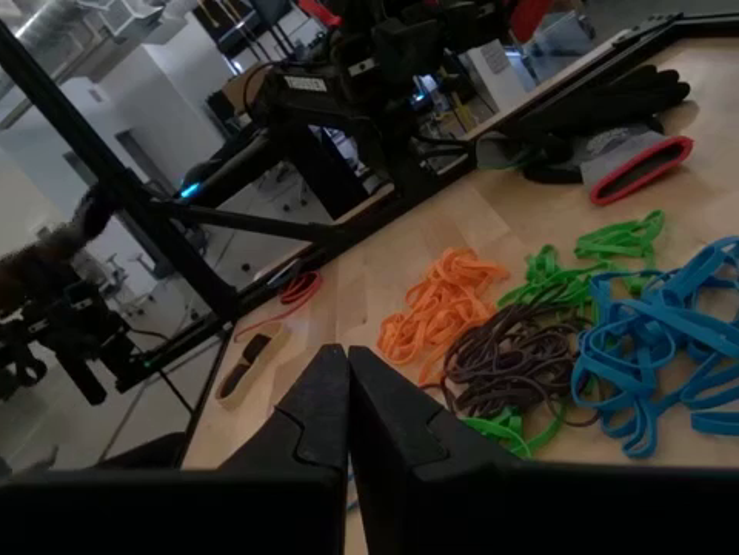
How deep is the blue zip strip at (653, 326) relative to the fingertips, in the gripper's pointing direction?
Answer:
About 15.4 centimeters, forward only.
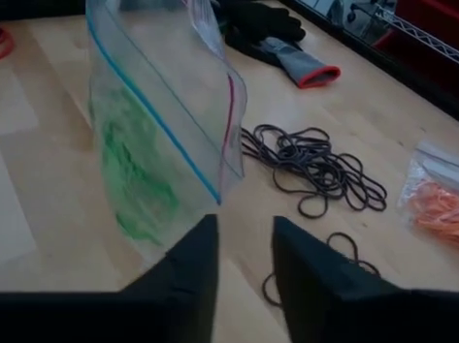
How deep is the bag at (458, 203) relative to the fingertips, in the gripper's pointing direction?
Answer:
About 20.8 centimeters, forward only.
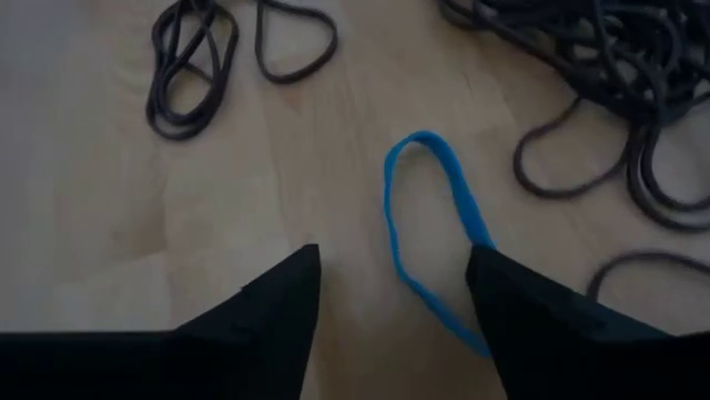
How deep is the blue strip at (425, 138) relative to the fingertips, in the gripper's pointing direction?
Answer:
About 2.3 centimeters, forward only.
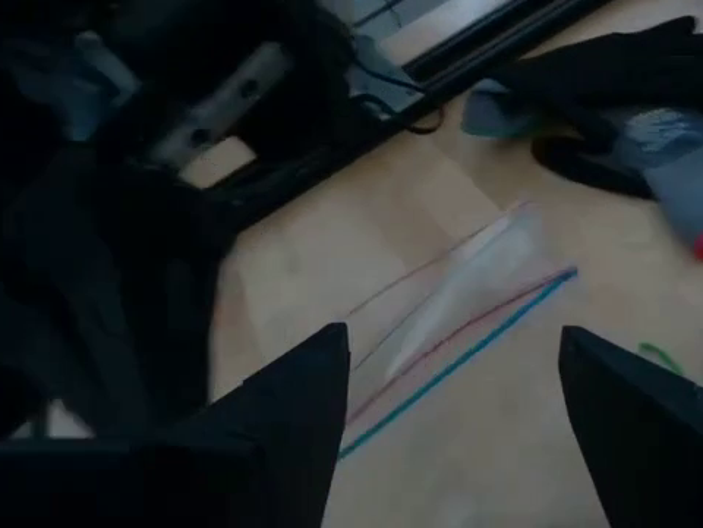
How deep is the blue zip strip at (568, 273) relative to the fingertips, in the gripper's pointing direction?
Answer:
About 19.9 centimeters, forward only.
